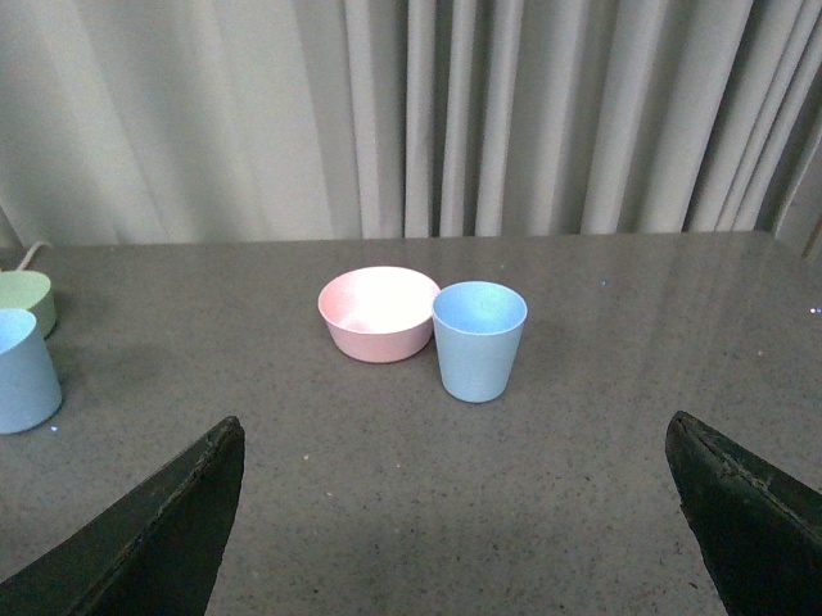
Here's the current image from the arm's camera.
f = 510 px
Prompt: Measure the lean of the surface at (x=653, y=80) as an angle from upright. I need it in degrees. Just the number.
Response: 3

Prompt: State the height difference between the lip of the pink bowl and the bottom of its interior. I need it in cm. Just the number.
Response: 4.1

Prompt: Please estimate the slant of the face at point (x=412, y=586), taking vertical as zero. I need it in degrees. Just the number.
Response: 90

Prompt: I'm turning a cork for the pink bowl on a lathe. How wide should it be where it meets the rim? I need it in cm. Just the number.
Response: 11.3

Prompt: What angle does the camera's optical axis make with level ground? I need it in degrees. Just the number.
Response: 32

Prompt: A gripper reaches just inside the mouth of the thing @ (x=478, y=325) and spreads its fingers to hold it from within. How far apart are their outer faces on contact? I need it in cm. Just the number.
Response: 7.2

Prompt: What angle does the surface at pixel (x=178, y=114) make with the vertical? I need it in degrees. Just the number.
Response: 5

